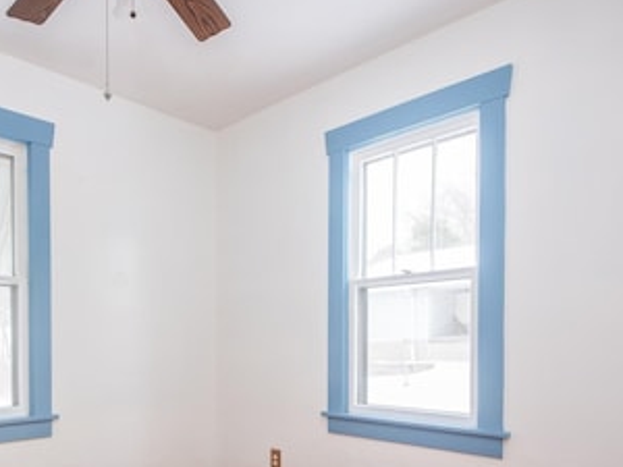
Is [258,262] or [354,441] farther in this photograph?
[258,262]

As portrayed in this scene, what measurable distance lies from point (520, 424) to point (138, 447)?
7.05ft

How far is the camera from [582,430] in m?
2.10

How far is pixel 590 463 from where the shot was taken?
2059 millimetres

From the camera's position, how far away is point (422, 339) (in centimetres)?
269

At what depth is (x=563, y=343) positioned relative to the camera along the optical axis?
2.21 meters

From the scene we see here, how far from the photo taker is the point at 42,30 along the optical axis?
244 cm

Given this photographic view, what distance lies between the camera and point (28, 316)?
96.6 inches

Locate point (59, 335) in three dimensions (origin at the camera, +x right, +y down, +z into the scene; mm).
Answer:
(-1466, 586, 2557)

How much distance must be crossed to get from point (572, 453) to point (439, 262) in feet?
3.38

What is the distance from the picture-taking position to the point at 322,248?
303 cm

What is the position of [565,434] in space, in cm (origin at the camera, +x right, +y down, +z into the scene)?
(103, 86, 213)

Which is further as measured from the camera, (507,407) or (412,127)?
(412,127)

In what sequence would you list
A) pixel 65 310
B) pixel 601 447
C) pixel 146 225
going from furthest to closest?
pixel 146 225 → pixel 65 310 → pixel 601 447

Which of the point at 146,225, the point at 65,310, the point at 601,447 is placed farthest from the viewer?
the point at 146,225

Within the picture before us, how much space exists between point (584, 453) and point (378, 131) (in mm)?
1819

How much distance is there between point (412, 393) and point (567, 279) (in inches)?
36.5

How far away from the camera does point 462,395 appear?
2477 millimetres

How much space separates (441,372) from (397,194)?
1.00 meters

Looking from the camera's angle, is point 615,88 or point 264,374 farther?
point 264,374

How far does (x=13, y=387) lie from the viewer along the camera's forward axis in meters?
2.39

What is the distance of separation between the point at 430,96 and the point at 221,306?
187cm

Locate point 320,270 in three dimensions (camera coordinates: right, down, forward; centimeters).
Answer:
(2, 25, 302)
